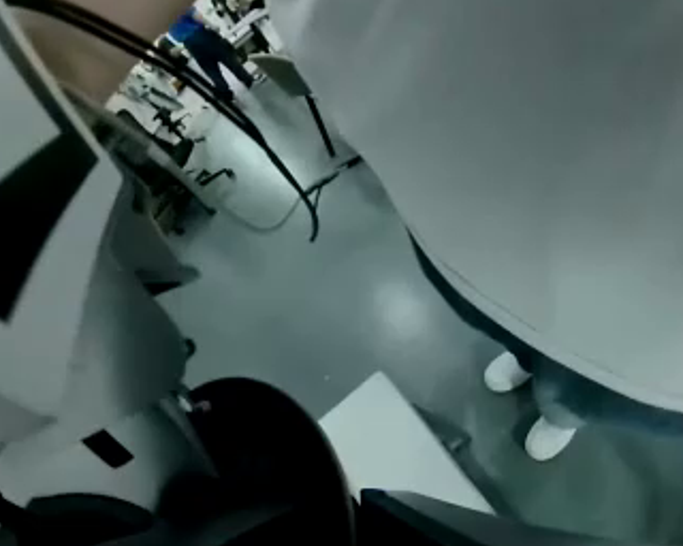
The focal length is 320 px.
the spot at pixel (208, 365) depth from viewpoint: 1.629 meters
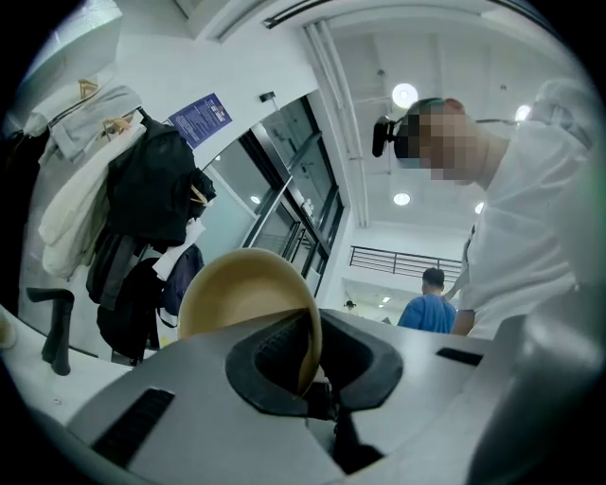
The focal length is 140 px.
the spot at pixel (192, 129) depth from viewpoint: 0.677 meters
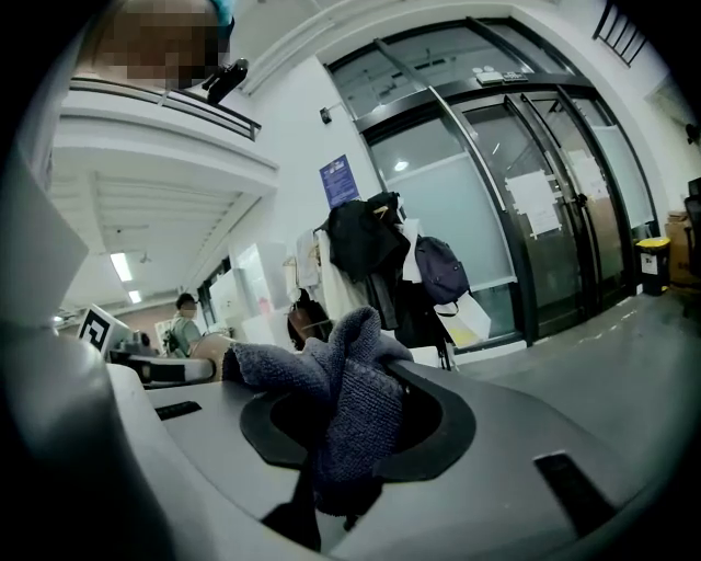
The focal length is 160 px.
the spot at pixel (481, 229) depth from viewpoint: 1.216 meters
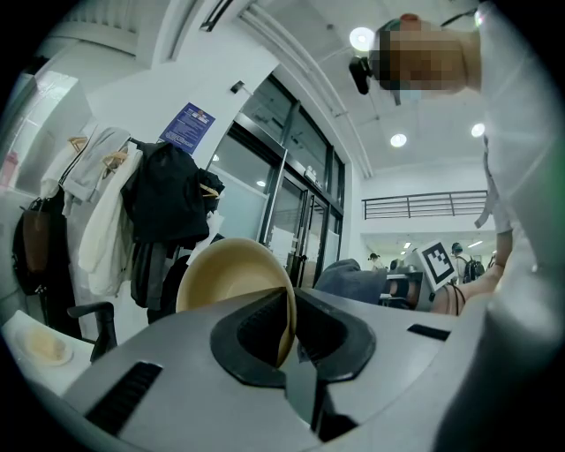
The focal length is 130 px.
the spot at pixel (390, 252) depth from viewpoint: 4.605 meters
